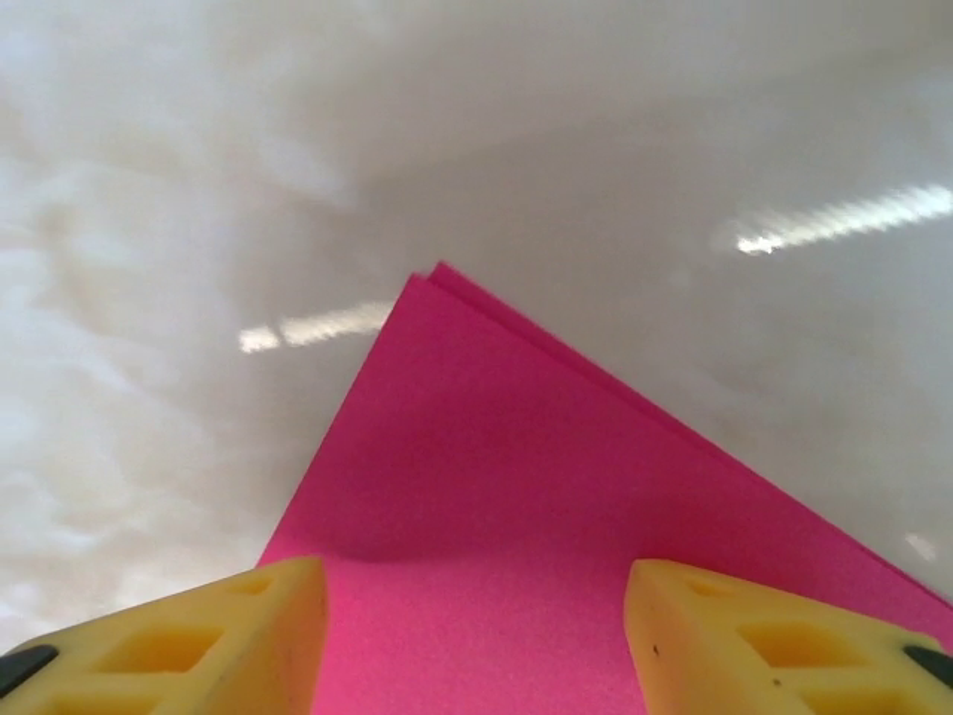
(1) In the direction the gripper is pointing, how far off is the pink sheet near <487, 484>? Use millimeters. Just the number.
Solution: 7
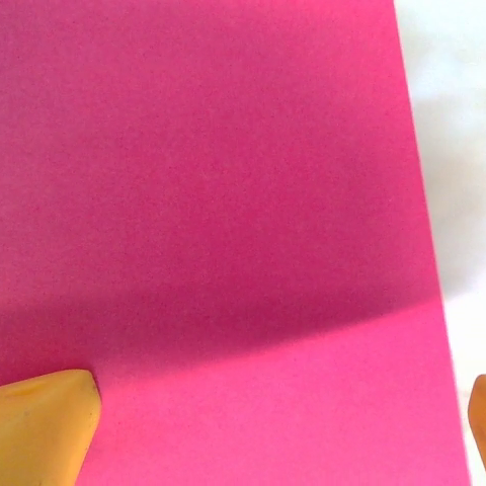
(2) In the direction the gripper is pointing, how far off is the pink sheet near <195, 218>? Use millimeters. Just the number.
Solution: 16
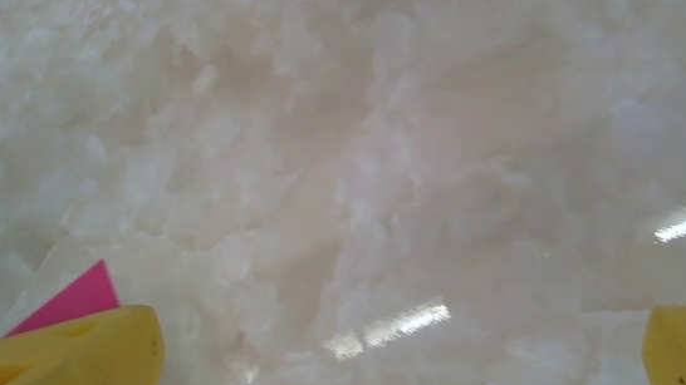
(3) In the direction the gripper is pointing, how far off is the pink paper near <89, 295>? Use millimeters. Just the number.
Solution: 125
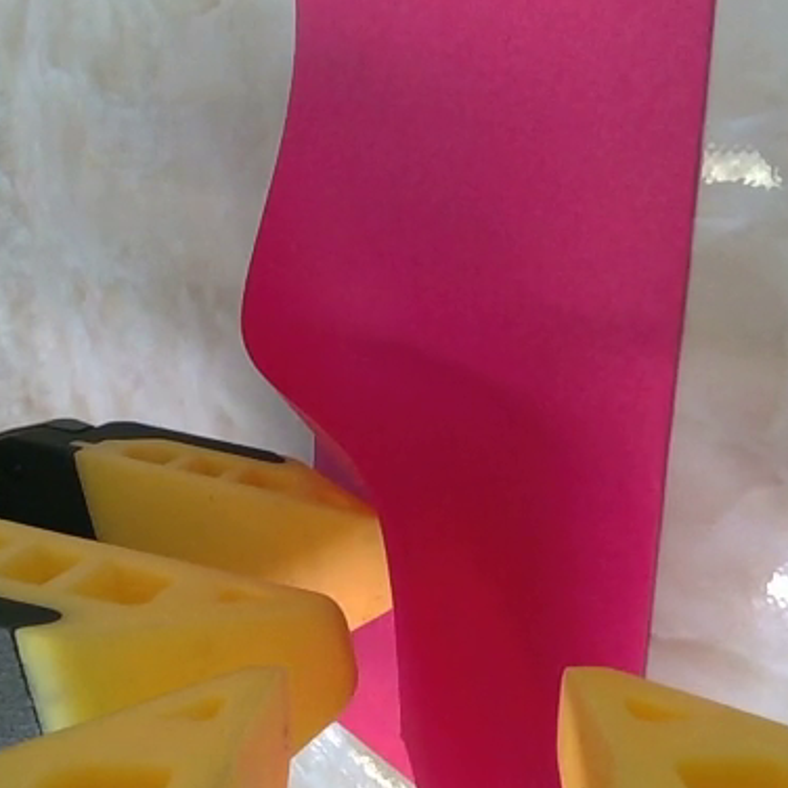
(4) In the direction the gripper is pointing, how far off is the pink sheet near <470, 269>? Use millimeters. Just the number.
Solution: 73
